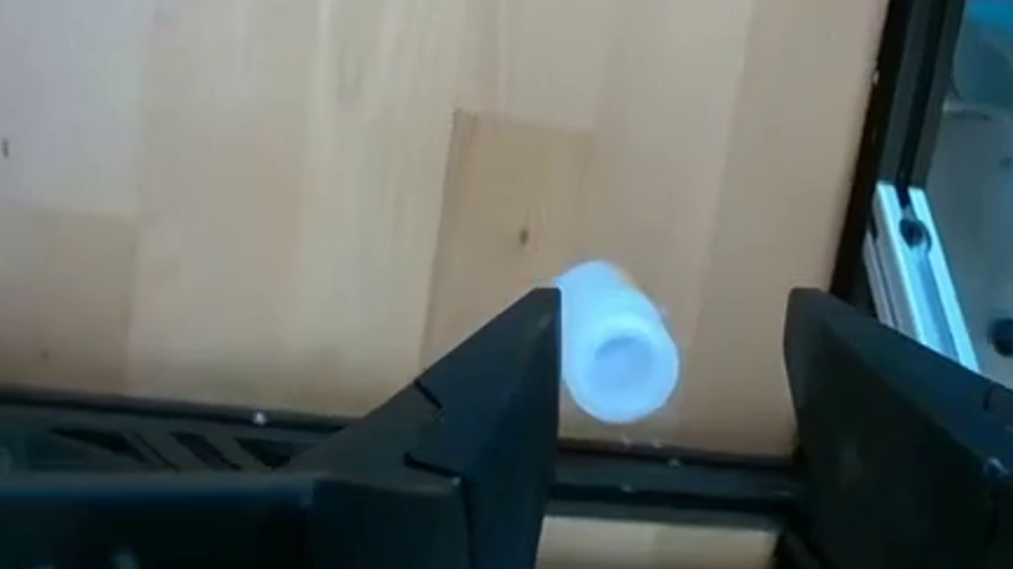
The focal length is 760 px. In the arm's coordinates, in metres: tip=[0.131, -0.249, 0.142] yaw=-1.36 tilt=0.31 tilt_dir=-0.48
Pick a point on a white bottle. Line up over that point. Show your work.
White bottle: at (618, 343)
Spot straight below the gripper: (543, 205)
Gap right in the image ≈ 0.013 m
Gap up in the image ≈ -0.033 m
Image right, in the arm's axes = (cos(yaw), sin(yaw)) = (cos(-1.36), sin(-1.36)) = (0.209, -0.978)
Image up, in the arm's axes = (-sin(yaw), cos(yaw)) = (0.978, 0.209)
Move = gap right * image right + gap up * image up = 0.013 * (0.209, -0.978) + (-0.033) * (0.978, 0.209) = (-0.030, -0.020) m
Goal = tip + move = (0.131, -0.249) + (-0.030, -0.020) = (0.101, -0.269) m
Distance to move = sqrt((-0.030)^2 + (-0.020)^2) = 0.036 m
Lined up to begin with (within 0.02 m)? 0.036 >= 0.02, so no
